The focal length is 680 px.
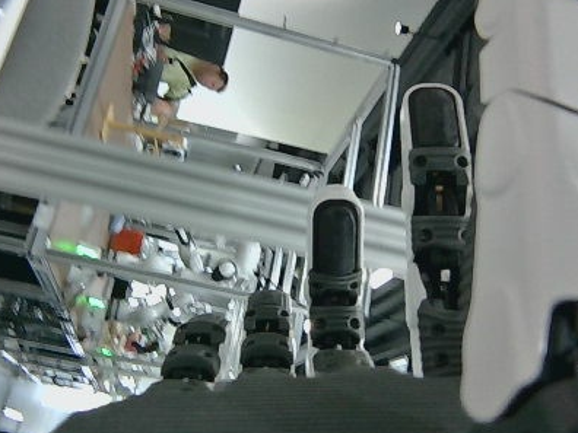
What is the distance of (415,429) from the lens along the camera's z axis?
3.70 inches

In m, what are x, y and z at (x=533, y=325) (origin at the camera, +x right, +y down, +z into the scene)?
(0.029, 0.013, 0.081)

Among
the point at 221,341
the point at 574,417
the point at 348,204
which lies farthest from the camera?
the point at 348,204

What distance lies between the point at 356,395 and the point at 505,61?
5.6cm

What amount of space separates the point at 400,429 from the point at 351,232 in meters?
0.13

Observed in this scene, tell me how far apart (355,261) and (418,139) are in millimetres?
47

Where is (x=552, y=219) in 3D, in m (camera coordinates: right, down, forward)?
(0.033, 0.000, 0.086)

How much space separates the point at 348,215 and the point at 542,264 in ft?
0.47

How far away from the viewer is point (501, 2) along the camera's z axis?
11.1 centimetres

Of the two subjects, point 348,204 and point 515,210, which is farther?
point 348,204

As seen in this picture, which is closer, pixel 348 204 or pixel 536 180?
pixel 536 180

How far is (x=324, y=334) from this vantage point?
0.22 m

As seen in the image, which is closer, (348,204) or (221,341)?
(221,341)

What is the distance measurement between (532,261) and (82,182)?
0.55 meters

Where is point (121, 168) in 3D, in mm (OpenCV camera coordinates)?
(-146, -42, 592)

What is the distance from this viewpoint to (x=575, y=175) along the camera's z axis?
8.8cm

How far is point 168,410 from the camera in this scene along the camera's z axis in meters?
0.10

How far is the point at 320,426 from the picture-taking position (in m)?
0.10

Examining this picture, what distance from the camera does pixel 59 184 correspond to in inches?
23.35

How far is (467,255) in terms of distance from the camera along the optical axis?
14.3cm

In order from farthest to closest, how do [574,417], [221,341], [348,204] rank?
[348,204], [221,341], [574,417]

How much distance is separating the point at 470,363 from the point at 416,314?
90 millimetres

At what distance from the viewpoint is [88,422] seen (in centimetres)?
9.7
